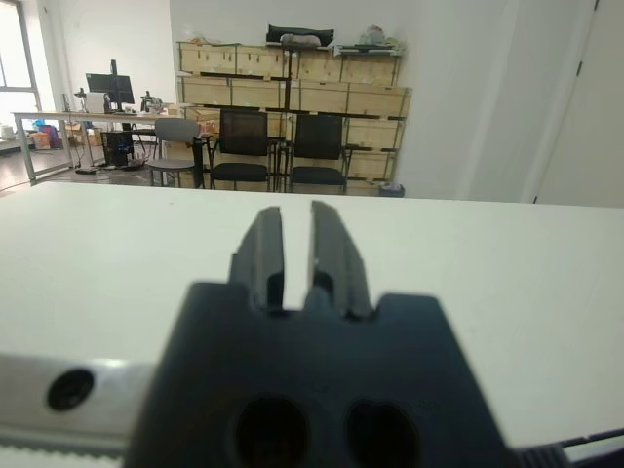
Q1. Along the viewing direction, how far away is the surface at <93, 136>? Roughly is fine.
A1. Around 11 feet

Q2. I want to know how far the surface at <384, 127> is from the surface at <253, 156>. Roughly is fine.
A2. Around 4 feet

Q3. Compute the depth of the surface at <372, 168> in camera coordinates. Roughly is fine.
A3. Around 9 feet

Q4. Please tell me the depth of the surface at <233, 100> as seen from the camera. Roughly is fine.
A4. Around 9 feet

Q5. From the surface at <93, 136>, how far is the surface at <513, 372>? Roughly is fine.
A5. Around 14 feet

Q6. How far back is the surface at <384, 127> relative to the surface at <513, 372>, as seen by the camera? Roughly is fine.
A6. Around 8 feet

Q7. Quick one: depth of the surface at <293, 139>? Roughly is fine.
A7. Around 8 feet

